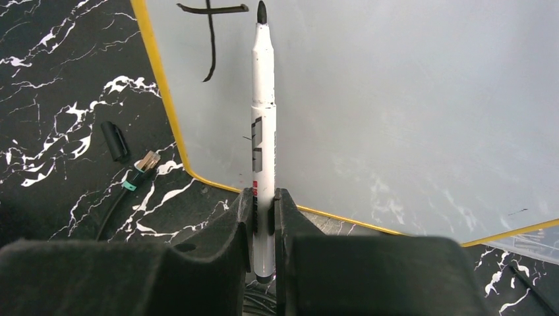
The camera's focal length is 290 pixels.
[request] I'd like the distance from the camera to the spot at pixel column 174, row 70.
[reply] Roughly 148 millimetres.
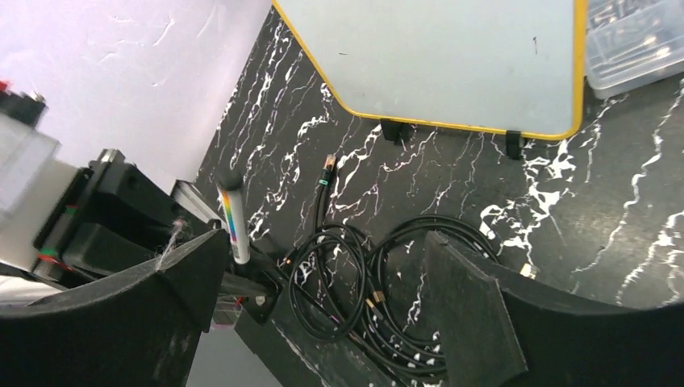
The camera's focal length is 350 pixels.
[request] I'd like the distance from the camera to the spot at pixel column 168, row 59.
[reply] Roughly 655 millimetres.
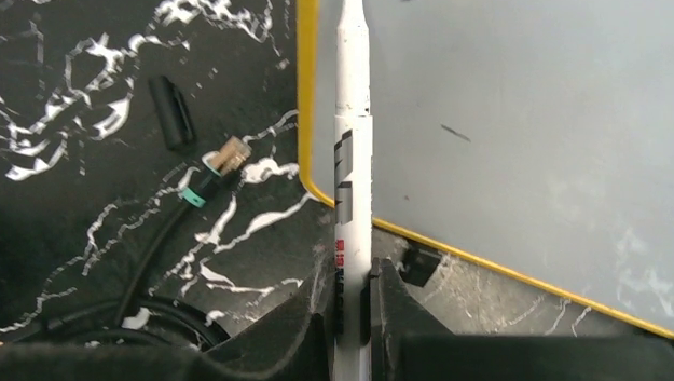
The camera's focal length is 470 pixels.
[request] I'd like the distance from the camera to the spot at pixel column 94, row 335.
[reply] Roughly 261 millimetres.
